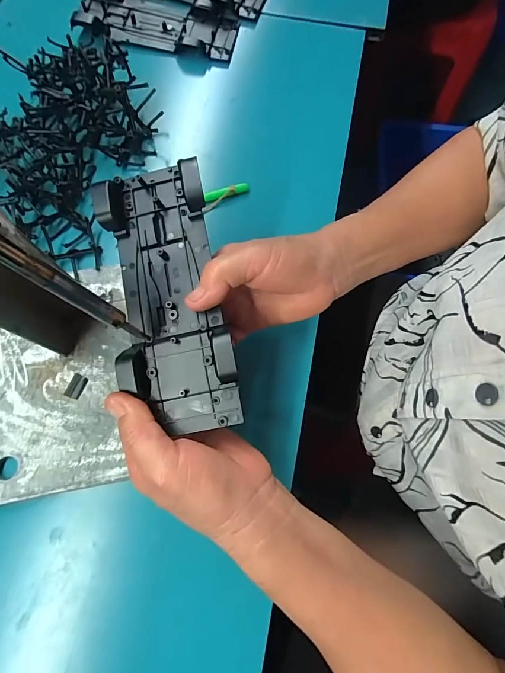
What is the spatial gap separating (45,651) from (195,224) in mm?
333

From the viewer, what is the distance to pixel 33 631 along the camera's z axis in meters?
0.27

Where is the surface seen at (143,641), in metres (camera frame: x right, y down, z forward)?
(-0.082, 0.229, 0.275)

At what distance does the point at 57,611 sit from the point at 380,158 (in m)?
1.16

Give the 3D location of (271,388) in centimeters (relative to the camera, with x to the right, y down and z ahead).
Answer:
(1.7, 4.6, 32.2)

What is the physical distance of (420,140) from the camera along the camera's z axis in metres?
0.99

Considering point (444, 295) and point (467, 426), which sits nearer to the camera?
point (467, 426)

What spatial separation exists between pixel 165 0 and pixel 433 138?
2.792 feet

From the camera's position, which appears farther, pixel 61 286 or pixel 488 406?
pixel 488 406

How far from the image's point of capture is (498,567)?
204 millimetres

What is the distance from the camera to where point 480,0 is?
860mm

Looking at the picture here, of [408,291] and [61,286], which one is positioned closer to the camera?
[61,286]

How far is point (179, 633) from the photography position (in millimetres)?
279

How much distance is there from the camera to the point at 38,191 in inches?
13.86

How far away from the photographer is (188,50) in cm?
40.2

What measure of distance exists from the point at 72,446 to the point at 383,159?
3.523ft

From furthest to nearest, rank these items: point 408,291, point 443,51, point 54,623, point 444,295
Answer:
point 443,51 → point 408,291 → point 54,623 → point 444,295

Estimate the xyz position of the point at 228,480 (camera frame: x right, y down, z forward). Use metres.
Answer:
(-0.015, 0.088, 0.222)

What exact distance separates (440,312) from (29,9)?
1.989 ft

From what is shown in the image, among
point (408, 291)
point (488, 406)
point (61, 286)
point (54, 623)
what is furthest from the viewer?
point (408, 291)

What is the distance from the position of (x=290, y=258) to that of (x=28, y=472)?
0.27 m

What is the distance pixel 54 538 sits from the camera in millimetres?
286

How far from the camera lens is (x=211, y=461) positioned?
222 millimetres
